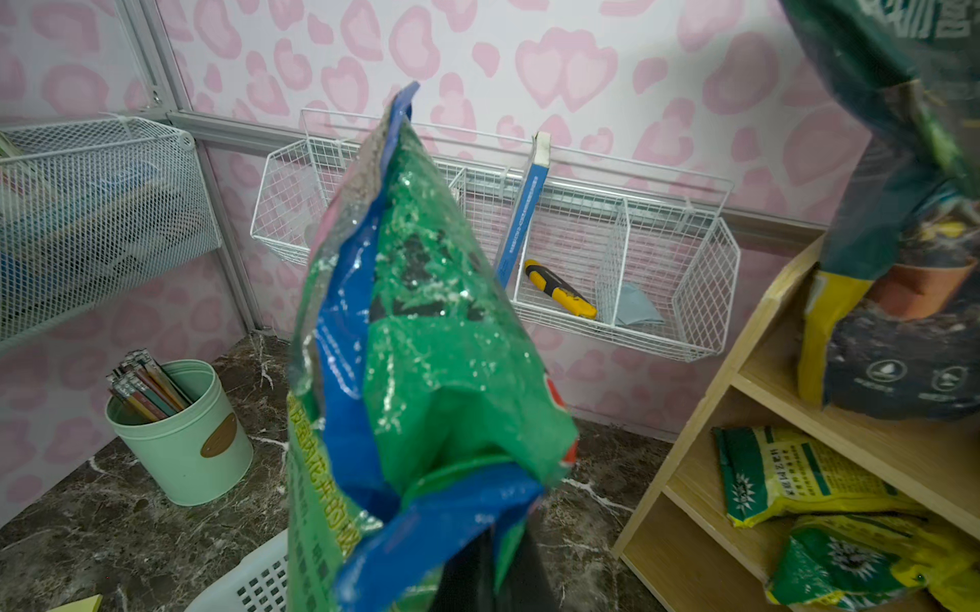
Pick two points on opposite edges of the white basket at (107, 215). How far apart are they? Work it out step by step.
True size ≈ 21.8 cm
Opposite edges: (93, 120), (110, 297)
Apparent size = √((110 − 93)² + (297 − 120)²) = 178 px
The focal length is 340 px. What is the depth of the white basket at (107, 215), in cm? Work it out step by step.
Distance from the camera = focal length × true size ÷ apparent size = 340 × 21.8 ÷ 178 = 41.6 cm
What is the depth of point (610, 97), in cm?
43.3
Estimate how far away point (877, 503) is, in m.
0.288
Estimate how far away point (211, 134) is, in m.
0.537
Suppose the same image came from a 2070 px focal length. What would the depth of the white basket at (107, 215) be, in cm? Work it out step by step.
Distance from the camera = focal length × true size ÷ apparent size = 2070 × 21.8 ÷ 178 = 253.5 cm
